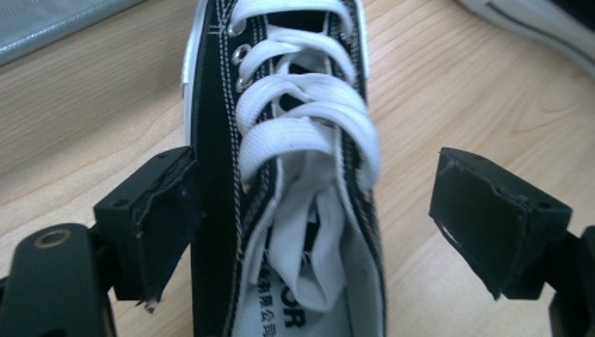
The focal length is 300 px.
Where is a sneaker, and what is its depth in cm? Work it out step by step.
Pixel: (288, 281)
Edge pixels: (199, 172), (377, 164)
Span in pixels = sqrt((377 - 199)^2 + (172 - 164)^2) = 178 px
Physical span: about 5.6 cm
Depth = focal length * physical span / span in pixels = 300 * 5.6 / 178 = 9.4 cm
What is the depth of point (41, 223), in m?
0.14
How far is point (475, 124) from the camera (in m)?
0.18
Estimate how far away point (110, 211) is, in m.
0.07
